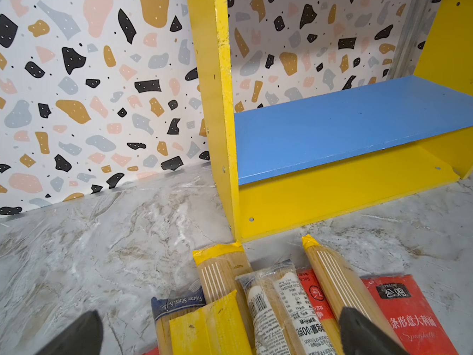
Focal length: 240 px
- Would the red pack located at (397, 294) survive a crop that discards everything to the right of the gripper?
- No.
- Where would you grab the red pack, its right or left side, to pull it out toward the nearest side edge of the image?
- Right.
